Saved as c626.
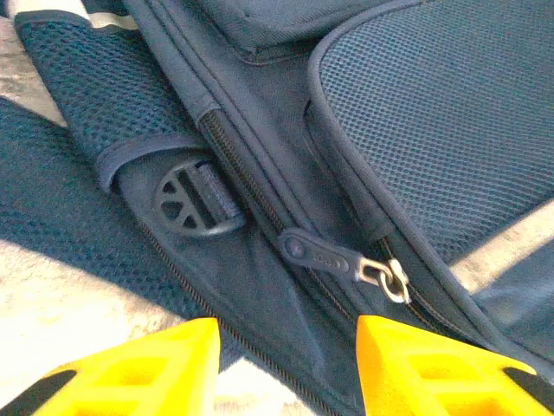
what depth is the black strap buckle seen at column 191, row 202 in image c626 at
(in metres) 0.128 m
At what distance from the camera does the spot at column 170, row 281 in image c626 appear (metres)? 0.157 m
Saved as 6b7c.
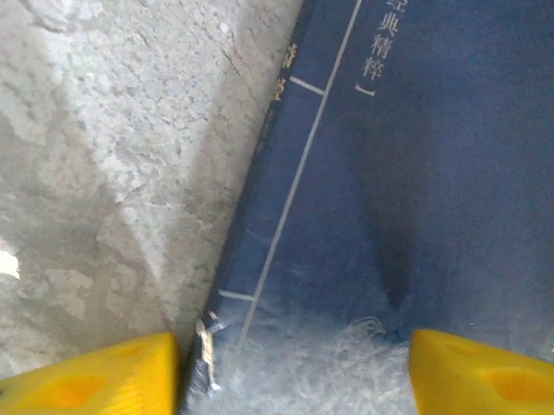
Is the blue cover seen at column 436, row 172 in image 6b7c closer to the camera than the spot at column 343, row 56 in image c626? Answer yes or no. yes
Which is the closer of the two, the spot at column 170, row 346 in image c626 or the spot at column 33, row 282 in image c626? the spot at column 170, row 346 in image c626
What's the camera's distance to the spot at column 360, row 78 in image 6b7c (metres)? 0.081 m
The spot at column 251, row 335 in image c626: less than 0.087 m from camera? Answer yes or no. no
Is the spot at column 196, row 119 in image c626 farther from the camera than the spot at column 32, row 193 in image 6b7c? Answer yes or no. yes
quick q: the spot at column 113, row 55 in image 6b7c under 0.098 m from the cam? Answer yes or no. yes
